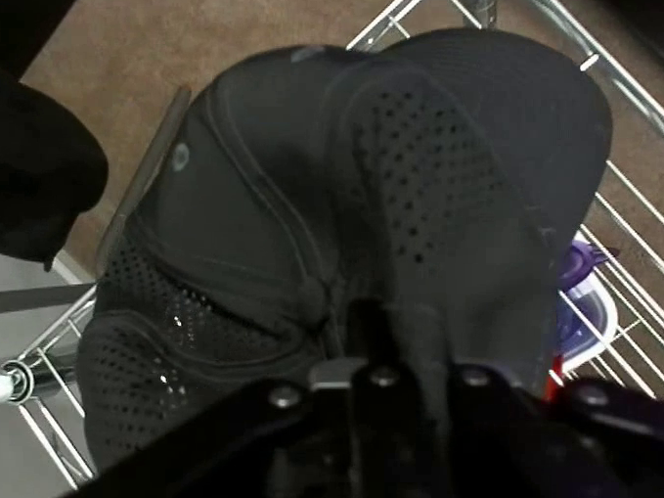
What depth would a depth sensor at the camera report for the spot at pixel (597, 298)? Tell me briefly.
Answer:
The camera is 550 millimeters from the spot at pixel (597, 298).
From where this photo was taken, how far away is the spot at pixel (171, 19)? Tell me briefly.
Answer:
About 1529 millimeters from the camera.
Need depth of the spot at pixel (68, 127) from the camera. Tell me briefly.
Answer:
About 498 millimeters.
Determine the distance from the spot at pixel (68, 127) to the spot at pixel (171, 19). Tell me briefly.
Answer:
My estimate is 1118 millimeters.
